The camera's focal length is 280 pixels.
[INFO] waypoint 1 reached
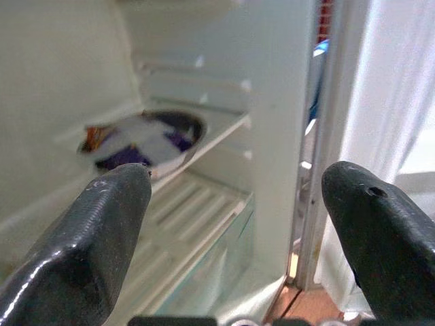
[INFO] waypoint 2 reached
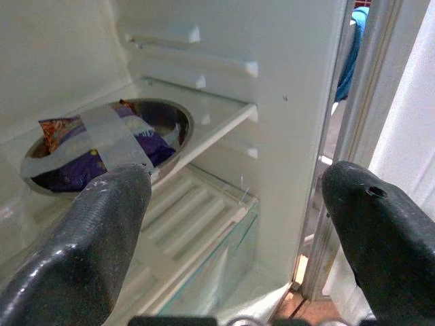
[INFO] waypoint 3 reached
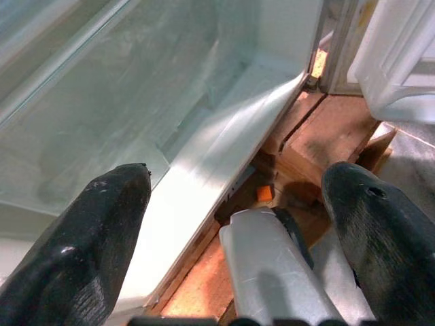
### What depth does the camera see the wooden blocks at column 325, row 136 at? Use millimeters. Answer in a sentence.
The wooden blocks at column 325, row 136 sit 458 mm from the camera.

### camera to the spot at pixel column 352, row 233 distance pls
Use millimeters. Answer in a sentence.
From the lens, the spot at pixel column 352, row 233 is about 81 mm away.

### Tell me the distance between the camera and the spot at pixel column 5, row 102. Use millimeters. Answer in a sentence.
From the lens, the spot at pixel column 5, row 102 is about 170 mm away.

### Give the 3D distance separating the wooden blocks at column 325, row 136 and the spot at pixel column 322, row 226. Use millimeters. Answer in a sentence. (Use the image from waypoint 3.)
Measured point to point, the wooden blocks at column 325, row 136 and the spot at pixel column 322, row 226 are 215 mm apart.

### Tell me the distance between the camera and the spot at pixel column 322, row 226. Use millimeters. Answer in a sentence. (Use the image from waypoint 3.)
The camera is separated from the spot at pixel column 322, row 226 by 577 mm.

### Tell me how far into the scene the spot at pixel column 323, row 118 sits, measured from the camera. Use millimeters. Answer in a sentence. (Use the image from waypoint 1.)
The estimated depth of the spot at pixel column 323, row 118 from the camera is 404 mm.

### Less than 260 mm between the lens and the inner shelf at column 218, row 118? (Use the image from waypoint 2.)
no

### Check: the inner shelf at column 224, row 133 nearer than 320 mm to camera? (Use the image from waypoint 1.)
no

